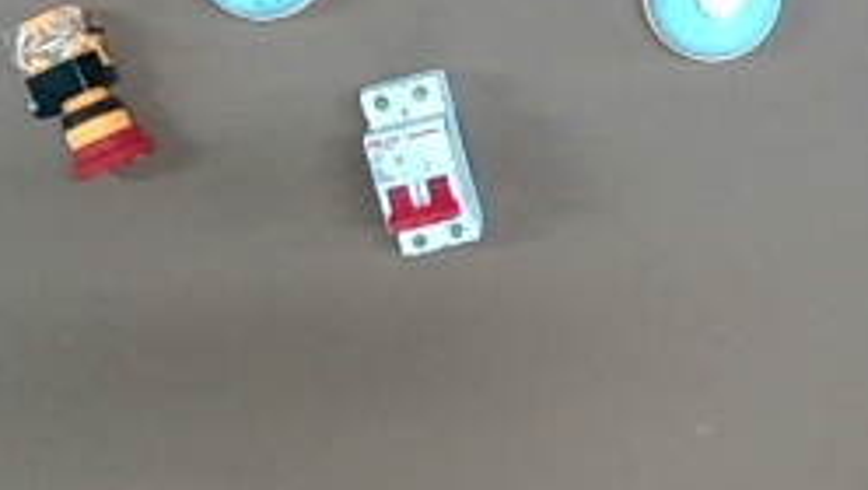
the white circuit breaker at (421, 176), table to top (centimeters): 6.9
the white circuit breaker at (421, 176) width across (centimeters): 4.1
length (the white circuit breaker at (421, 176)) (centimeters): 7.7
